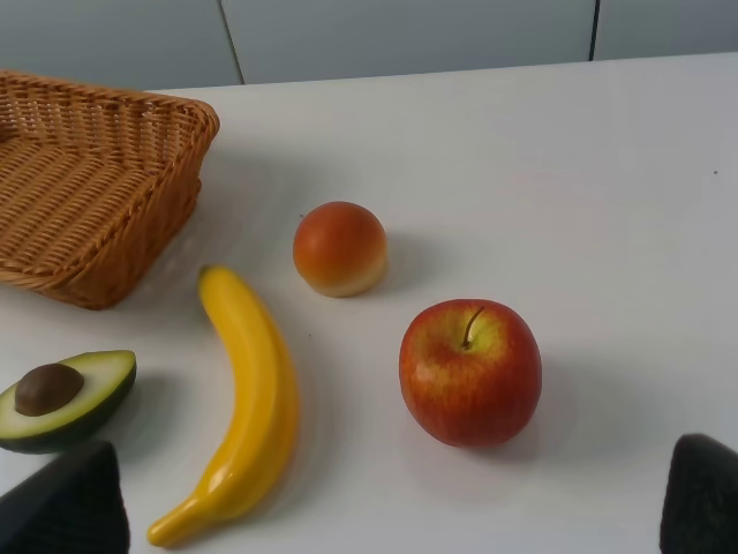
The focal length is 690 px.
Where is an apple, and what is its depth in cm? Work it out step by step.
Pixel: (471, 373)
Endpoints: (470, 299), (470, 447)
Apparent size = 447 − 299 = 148 px
Physical size ≈ 7.8 cm
Depth = focal length × physical size / apparent size = 690 × 7.8 / 148 = 36.4 cm
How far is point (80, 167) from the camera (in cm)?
59.5
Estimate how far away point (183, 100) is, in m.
0.550
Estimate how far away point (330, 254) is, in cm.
45.6
